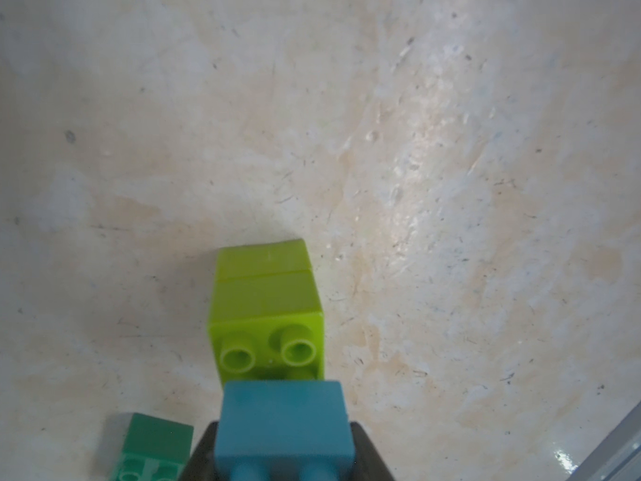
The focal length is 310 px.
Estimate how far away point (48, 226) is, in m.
0.102
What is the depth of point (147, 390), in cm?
14.6
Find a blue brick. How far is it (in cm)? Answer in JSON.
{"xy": [285, 450], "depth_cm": 6.8}
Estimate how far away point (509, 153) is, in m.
0.103
